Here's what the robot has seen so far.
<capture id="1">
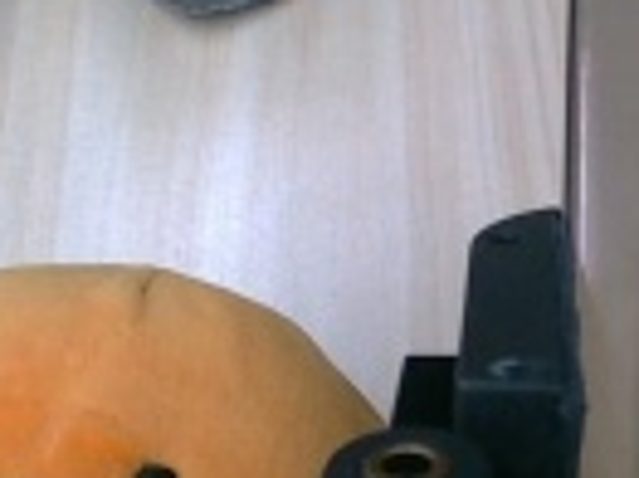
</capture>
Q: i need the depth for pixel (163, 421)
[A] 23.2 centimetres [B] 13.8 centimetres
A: B
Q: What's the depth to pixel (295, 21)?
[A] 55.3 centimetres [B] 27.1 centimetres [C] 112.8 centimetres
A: B
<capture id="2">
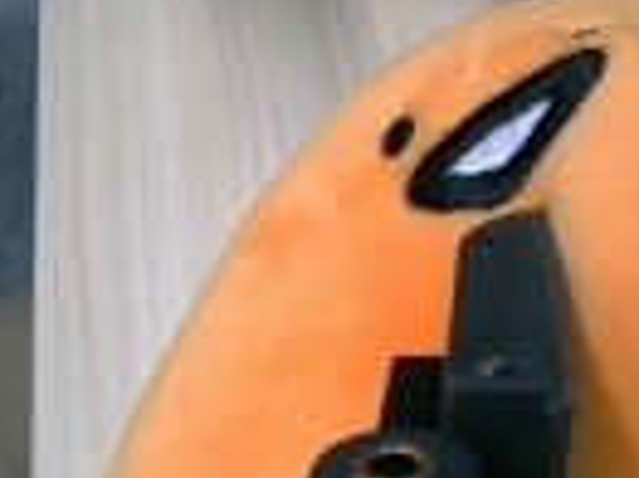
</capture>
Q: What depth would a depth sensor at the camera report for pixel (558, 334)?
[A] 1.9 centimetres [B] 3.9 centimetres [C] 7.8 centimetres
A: C
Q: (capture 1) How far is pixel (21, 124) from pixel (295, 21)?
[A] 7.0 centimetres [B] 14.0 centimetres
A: A
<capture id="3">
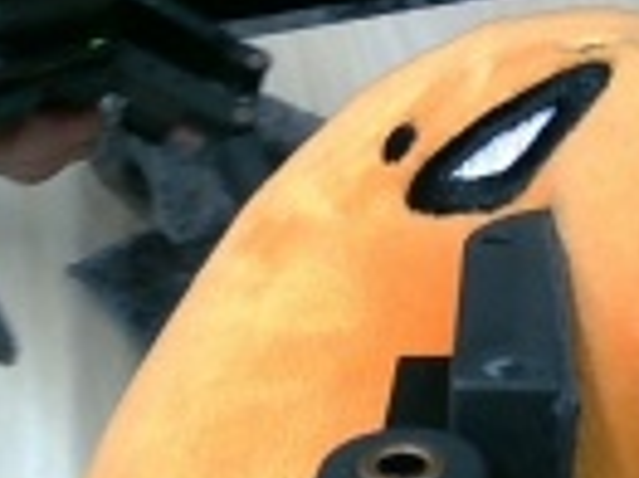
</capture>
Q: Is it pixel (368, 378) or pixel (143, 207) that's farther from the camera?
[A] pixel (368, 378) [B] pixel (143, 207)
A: B
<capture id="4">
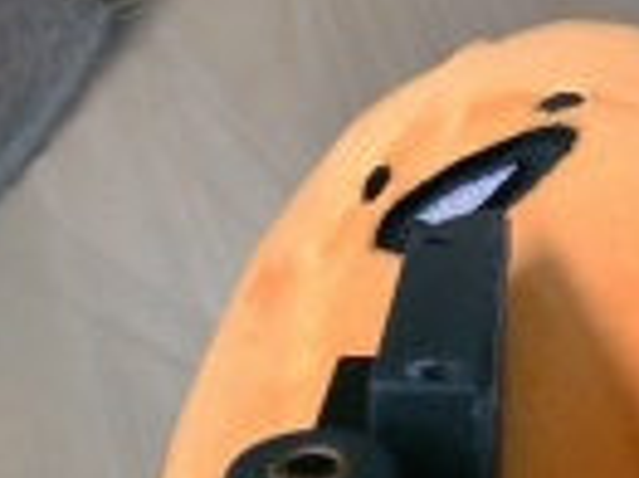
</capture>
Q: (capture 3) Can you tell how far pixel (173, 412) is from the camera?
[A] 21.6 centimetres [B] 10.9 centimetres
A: B
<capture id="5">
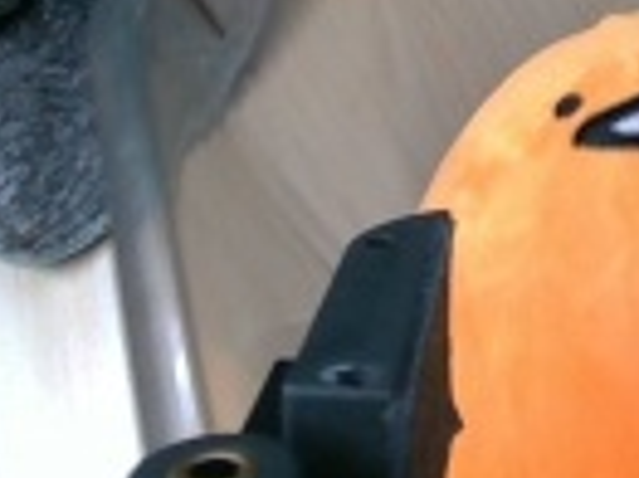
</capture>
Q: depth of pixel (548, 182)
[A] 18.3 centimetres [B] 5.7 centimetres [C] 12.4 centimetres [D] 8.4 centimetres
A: A
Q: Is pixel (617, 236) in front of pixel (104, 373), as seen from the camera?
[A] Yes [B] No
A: A
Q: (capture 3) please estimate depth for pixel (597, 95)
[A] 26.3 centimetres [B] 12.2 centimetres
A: B
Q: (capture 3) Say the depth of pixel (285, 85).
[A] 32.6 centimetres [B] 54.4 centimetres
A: B
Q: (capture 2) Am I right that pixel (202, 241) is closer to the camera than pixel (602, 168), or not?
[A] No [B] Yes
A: A
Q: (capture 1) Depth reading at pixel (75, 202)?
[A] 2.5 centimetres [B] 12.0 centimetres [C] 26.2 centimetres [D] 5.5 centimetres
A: C
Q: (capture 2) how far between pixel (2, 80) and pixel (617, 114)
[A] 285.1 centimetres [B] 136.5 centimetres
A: B
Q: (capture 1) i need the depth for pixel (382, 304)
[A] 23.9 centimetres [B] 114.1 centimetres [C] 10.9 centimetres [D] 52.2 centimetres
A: A
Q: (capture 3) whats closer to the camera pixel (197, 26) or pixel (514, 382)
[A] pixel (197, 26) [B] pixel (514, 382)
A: B
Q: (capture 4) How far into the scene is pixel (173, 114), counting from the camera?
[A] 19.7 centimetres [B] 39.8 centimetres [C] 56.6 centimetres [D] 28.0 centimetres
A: D
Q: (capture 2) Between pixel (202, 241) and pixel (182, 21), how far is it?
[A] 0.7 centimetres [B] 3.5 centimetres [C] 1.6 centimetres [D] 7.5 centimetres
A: D
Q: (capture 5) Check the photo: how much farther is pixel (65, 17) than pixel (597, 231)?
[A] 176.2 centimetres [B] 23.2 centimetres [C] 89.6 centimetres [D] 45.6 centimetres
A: B
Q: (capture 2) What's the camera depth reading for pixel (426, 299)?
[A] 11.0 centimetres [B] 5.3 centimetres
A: A
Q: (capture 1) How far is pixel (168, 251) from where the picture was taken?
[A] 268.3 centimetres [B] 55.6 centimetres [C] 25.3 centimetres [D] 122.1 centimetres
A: C
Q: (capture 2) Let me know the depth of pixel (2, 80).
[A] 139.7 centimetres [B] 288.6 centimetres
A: A
